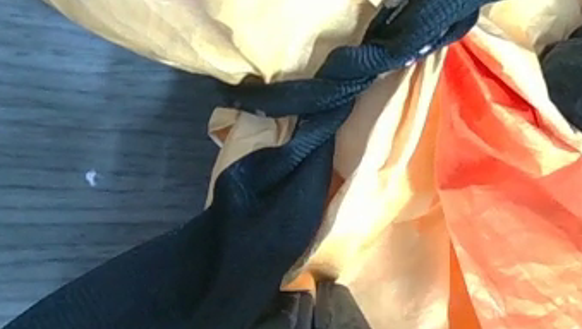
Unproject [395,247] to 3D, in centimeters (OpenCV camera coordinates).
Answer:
(2.0, 1.6, 13.8)

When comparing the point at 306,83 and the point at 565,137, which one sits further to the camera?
the point at 565,137

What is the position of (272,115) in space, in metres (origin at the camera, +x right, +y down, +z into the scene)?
(-0.003, -0.008, 0.127)

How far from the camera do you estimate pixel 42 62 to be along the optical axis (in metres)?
0.141

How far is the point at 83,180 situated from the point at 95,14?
4.0 centimetres

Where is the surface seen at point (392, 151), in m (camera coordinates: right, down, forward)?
(0.018, -0.002, 0.128)

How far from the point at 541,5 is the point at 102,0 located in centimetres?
9.3

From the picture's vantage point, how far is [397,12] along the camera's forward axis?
0.391ft

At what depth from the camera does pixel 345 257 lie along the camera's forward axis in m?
0.132

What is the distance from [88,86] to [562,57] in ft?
0.327

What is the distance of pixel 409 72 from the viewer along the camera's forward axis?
12.3 cm

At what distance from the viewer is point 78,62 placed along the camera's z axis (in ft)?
0.474

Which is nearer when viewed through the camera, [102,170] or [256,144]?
[256,144]

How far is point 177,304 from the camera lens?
0.389 ft

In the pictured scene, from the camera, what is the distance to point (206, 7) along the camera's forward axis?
0.364ft

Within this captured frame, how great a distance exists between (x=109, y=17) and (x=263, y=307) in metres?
0.053

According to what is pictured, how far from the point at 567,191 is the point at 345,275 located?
0.047m

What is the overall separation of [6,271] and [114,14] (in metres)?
0.059

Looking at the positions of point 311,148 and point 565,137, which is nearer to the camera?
point 311,148

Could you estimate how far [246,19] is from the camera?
111 mm

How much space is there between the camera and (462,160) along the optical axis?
0.454 feet
